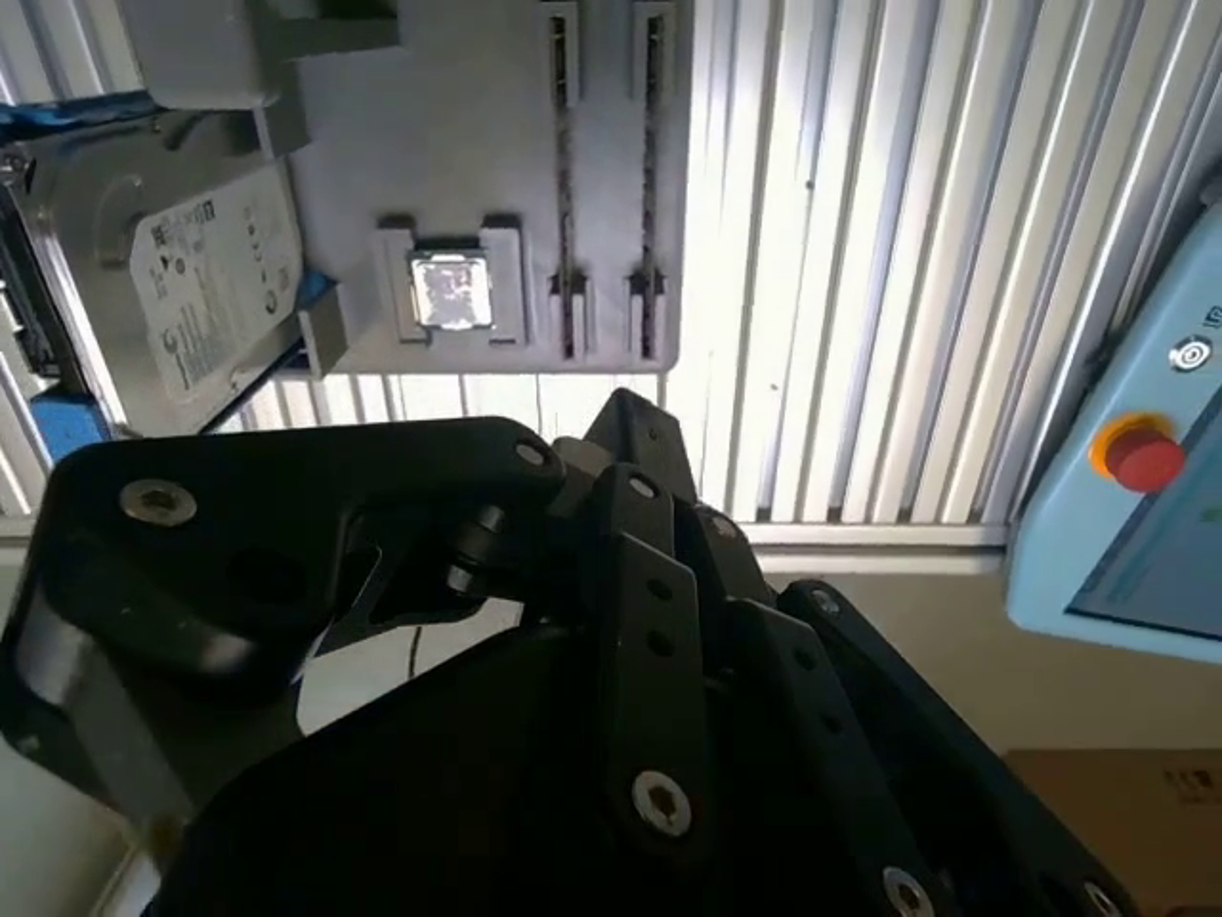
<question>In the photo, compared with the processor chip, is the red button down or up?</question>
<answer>down</answer>
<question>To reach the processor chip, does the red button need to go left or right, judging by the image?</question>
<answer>left</answer>
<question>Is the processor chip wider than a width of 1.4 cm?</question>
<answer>yes</answer>
